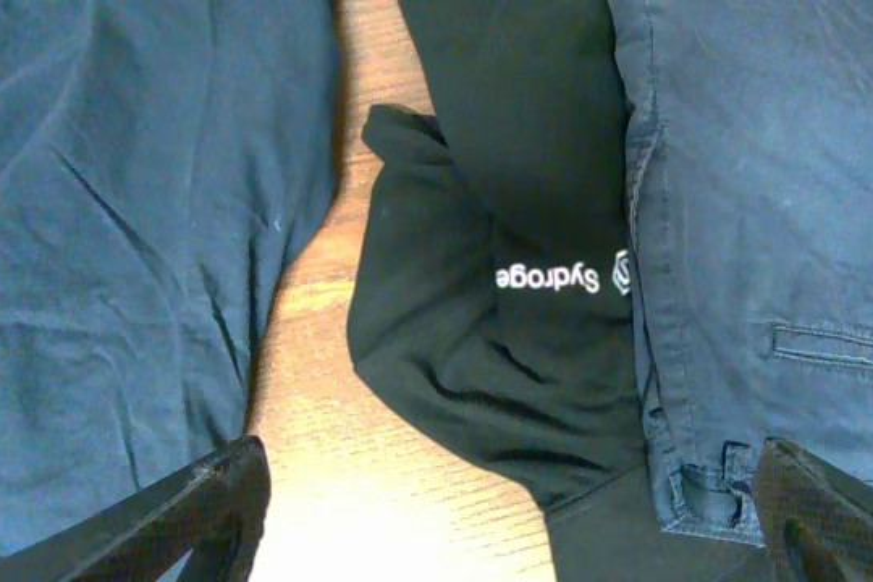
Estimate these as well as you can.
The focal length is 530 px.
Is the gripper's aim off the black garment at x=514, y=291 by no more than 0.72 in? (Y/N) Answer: N
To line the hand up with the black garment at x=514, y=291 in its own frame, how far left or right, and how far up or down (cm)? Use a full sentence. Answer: To line the gripper up with the black garment at x=514, y=291 in its own frame, it should move 0.2 cm to the right and 3.8 cm down.
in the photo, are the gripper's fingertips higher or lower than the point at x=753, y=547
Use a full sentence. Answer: In the photo, the gripper's fingertips appear higher than the point at x=753, y=547.
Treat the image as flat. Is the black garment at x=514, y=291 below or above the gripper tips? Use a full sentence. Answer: In the image, the black garment at x=514, y=291 is above the gripper tips.
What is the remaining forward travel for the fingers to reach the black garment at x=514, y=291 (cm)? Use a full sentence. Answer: The axial distance from the jaws to the black garment at x=514, y=291 is 16.4 cm.
